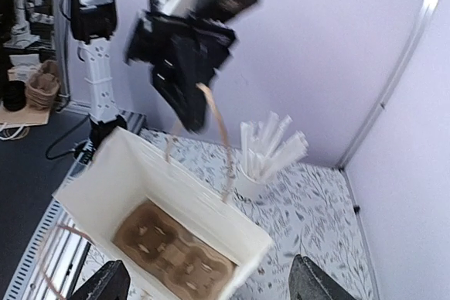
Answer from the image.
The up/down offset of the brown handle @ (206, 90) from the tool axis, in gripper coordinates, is 3cm up.
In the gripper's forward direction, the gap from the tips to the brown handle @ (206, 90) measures 15cm.
